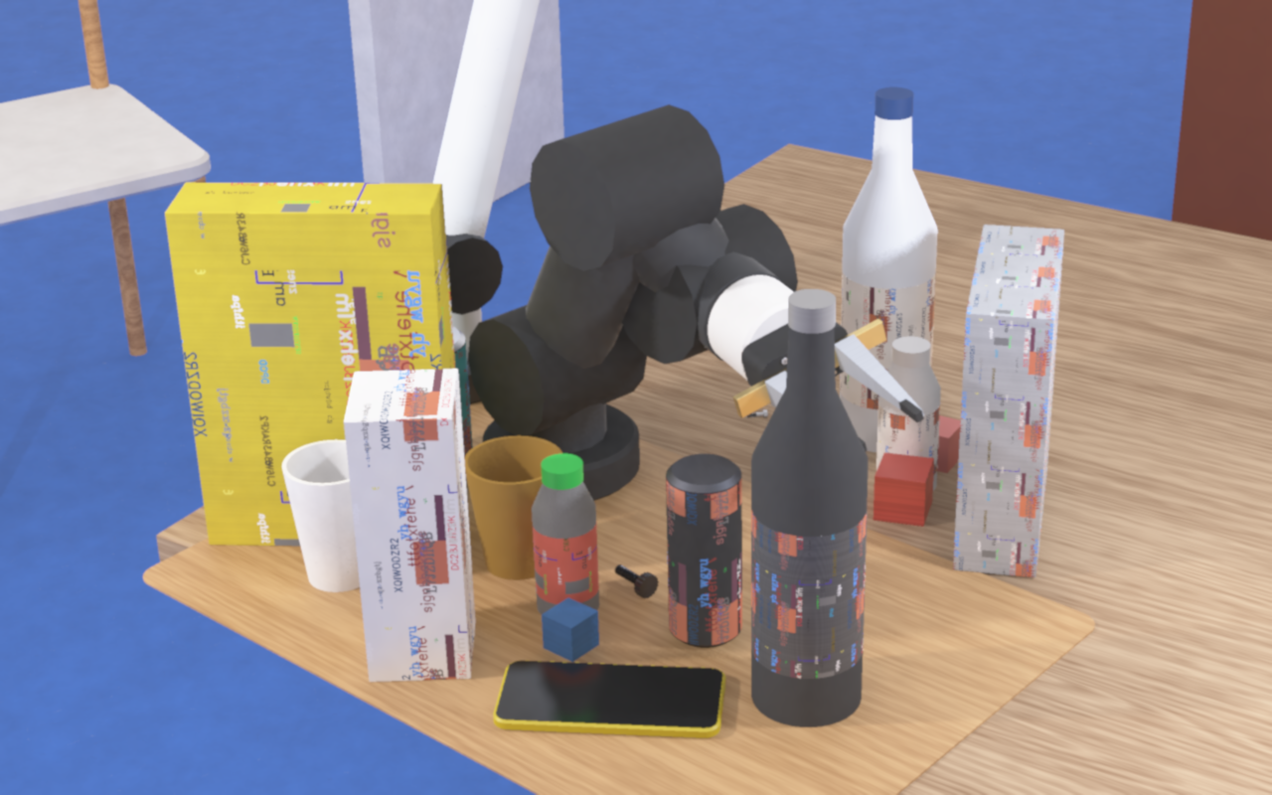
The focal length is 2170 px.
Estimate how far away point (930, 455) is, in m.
1.726
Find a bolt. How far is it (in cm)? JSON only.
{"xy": [640, 581], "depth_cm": 160.2}
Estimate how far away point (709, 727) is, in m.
1.452
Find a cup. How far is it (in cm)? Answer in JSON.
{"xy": [507, 500], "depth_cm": 159.6}
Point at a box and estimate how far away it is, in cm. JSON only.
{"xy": [1007, 399], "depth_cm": 156.1}
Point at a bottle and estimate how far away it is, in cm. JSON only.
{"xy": [564, 536], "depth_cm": 155.2}
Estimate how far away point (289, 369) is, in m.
1.618
